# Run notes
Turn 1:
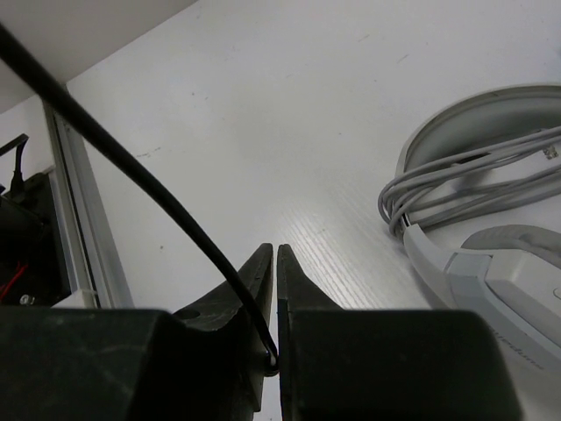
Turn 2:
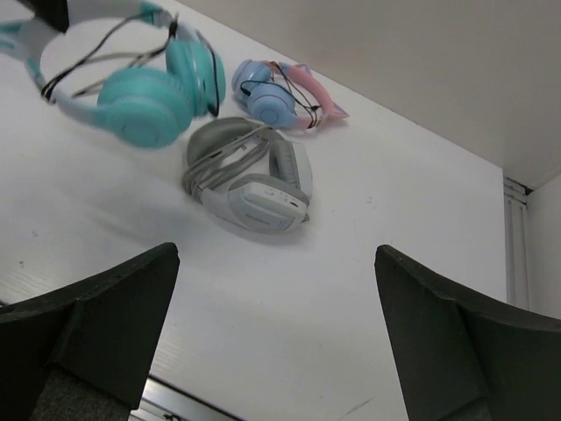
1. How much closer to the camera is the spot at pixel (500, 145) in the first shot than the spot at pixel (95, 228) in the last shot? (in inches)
8.7 inches
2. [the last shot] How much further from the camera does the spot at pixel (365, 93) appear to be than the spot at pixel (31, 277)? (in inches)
~15.3 inches
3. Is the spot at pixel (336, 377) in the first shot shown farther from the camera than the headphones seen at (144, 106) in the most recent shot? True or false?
false
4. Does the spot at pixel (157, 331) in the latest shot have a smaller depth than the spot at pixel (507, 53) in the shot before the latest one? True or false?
true
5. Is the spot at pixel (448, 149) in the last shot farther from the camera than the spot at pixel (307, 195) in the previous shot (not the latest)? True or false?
true
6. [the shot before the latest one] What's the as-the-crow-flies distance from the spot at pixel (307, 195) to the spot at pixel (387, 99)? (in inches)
~5.4 inches
